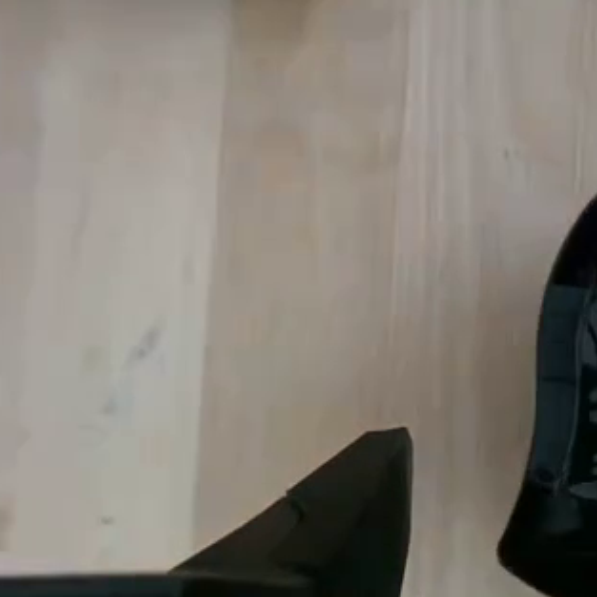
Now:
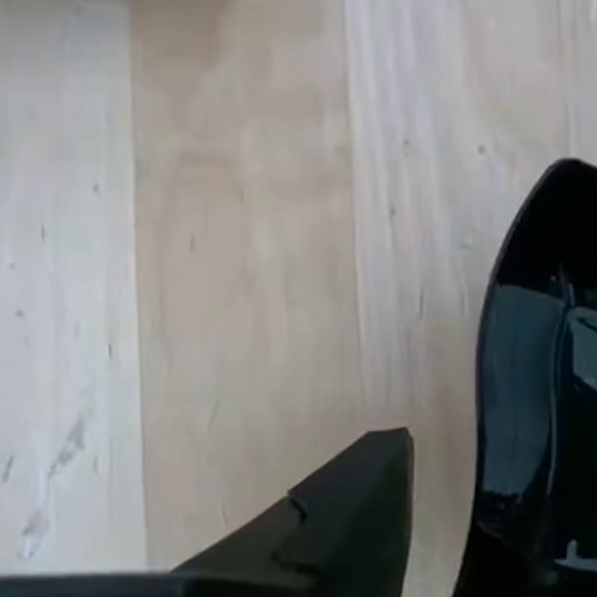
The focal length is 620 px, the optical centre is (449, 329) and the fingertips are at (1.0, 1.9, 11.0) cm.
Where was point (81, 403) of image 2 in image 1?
[156, 313]
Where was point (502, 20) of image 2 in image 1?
[536, 51]
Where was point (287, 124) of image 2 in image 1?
[350, 110]
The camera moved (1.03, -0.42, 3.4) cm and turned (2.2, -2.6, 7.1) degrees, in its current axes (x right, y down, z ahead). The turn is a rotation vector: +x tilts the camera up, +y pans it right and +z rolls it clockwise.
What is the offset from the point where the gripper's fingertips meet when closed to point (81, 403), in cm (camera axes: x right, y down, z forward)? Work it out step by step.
Same point in image 1: (156, 313)
Lens distortion: small
Corrected for the turn = (156, 313) rotated by (-2.2, 2.6, -7.1) degrees = (191, 371)
Disparity in x = 191 − 81 = 110 px
Pixels from centre = 191 − 449 = -258 px
Depth = (focal length × move right − pixels from centre × move ahead) ÷ disparity = (620 × 1.03 − (-258) × 3.4) ÷ 110 = (638.6 − (-877.2)) ÷ 110 = 1515.8 ÷ 110 = 13.8 cm
Right of the camera = (x − centre x) × depth ÷ focal length = (81 − 449) × 13.8 ÷ 620 = -8.2 cm
Down from the camera = (y − centre y) × depth ÷ focal length = (403 − 329) × 13.8 ÷ 620 = 1.6 cm
From the fingertips = (right, down, depth) − fingertips = (-8.2, 1.6, 13.8) − (1.0, 1.9, 11.0) = (-9.2, -0.3, 2.8) cm
Would the fingertips close on that exact spot? no
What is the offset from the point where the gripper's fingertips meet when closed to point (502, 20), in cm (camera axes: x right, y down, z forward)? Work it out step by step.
Same point in image 1: (536, 51)
Lens distortion: small
Corrected for the turn = (536, 51) rotated by (-2.2, 2.6, -7.1) degrees = (530, 67)
Disparity in y = 67 − 20 = 47 px
Pixels from centre = 67 − 329 = -262 px
Depth = (focal length × move down − pixels from centre × move ahead) ÷ disparity = (620 × (-0.42) − (-262) × 3.4) ÷ 47 = (-260.4 − (-890.8)) ÷ 47 = 630.4 ÷ 47 = 13.4 cm
Right of the camera = (x − centre x) × depth ÷ focal length = (502 − 449) × 13.4 ÷ 620 = 1.1 cm
Down from the camera = (y − centre y) × depth ÷ focal length = (20 − 329) × 13.4 ÷ 620 = -6.7 cm
From the fingertips = (right, down, depth) − fingertips = (1.1, -6.7, 13.4) − (1.0, 1.9, 11.0) = (0.1, -8.6, 2.4) cm
Would the fingertips close on that exact spot? no
